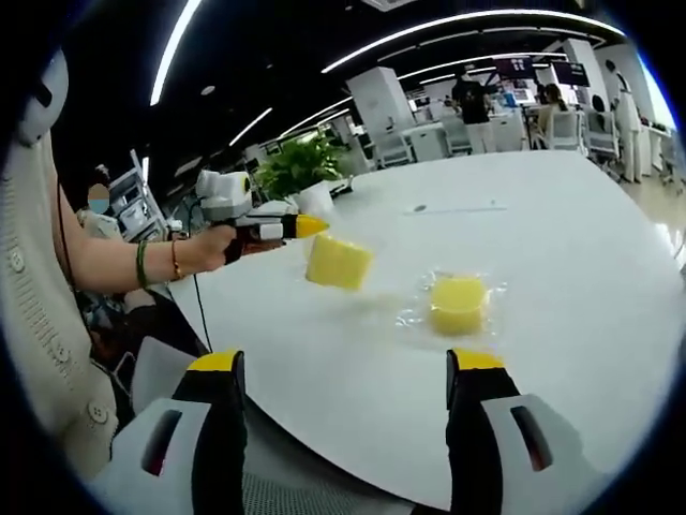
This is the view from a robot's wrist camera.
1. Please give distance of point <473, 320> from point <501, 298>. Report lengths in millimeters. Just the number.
65
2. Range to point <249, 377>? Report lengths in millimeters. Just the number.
322
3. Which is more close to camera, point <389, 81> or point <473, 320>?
point <473, 320>
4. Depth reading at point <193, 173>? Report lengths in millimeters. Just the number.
4967
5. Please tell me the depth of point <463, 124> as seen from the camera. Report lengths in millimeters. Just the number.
2386
